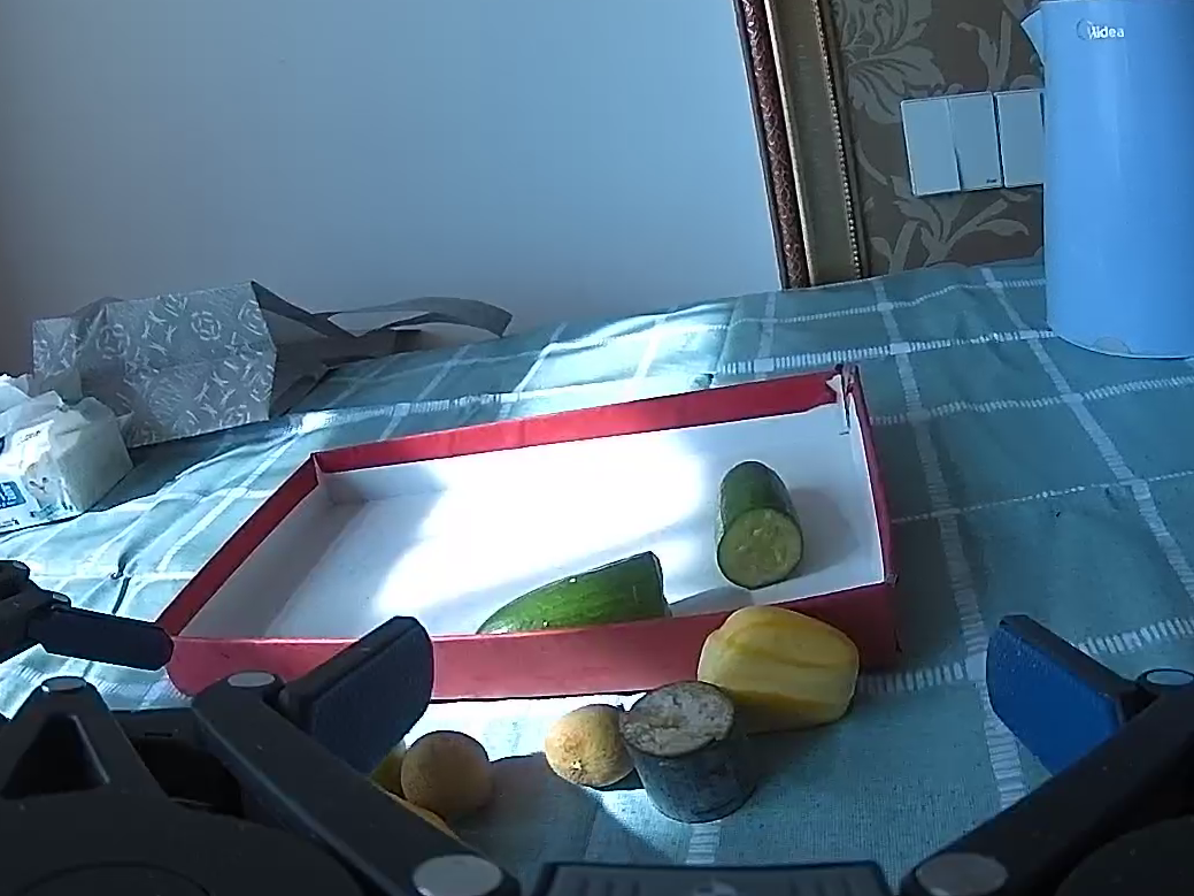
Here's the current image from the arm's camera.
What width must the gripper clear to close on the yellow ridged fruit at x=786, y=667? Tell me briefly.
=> The yellow ridged fruit at x=786, y=667: about 5 cm.
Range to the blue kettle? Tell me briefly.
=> Approximately 46 cm.
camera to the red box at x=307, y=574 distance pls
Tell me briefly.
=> 41 cm from the camera.
